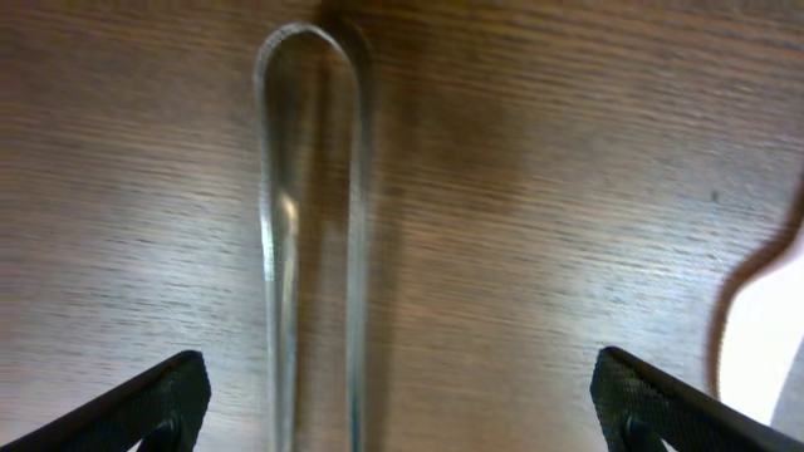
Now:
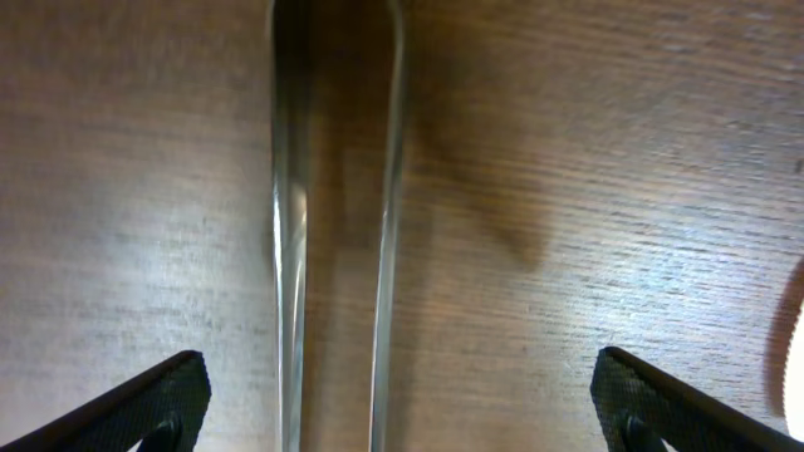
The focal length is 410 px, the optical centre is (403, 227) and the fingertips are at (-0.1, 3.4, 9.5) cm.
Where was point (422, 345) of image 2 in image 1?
[397, 340]
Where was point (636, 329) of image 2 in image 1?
[586, 333]
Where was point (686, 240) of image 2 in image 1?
[622, 256]
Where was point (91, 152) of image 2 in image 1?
[119, 172]
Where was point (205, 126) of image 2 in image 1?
[212, 153]
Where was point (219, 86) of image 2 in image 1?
[223, 122]
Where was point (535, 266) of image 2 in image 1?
[492, 275]
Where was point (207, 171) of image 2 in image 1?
[215, 189]
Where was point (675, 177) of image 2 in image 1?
[608, 202]
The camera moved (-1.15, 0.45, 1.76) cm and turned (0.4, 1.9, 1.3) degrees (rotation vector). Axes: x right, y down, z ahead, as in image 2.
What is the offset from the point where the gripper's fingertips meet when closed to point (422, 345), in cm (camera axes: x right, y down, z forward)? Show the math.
Same point in image 1: (397, 340)
Lens distortion: small
Corrected for the turn = (397, 340) rotated by (-0.4, -1.9, -1.3) degrees = (386, 343)
Parallax in x = 386 - 422 = -36 px
Pixels from centre = 386 - 403 = -17 px
Depth = (focal length * move right - pixels from centre * move ahead) / parallax = (410 * (-1.15) - (-17) * 1.76) / (-36) = (-471.5 - (-29.92)) / (-36) = -441.58 / (-36) = 12.3 cm
Right of the camera = (x - centre x) * depth / focal length = (422 - 403) * 12.3 / 410 = 0.6 cm
Down from the camera = (y - centre y) * depth / focal length = (345 - 227) * 12.3 / 410 = 3.5 cm
Offset = (right, down, depth) - fingertips = (0.6, 3.5, 12.3) - (-0.1, 3.4, 9.5) = (0.7, 0.1, 2.8) cm
Between the fingers? no
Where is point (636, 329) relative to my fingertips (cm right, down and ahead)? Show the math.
Same point in image 1: (586, 333)
Lens distortion: small
Corrected for the turn = (586, 333) rotated by (-0.4, -1.9, -1.3) degrees = (573, 331)
Parallax in x = 573 - 636 = -63 px
Pixels from centre = 573 - 403 = 170 px
Depth = (focal length * move right - pixels from centre * move ahead) / parallax = (410 * (-1.15) - 170 * 1.76) / (-63) = (-471.5 - 299.2) / (-63) = -770.7 / (-63) = 12.2 cm
Right of the camera = (x - centre x) * depth / focal length = (636 - 403) * 12.2 / 410 = 6.9 cm
Down from the camera = (y - centre y) * depth / focal length = (329 - 227) * 12.2 / 410 = 3.0 cm
Offset = (right, down, depth) - fingertips = (6.9, 3.0, 12.2) - (-0.1, 3.4, 9.5) = (7.0, -0.4, 2.7) cm
Between the fingers? no
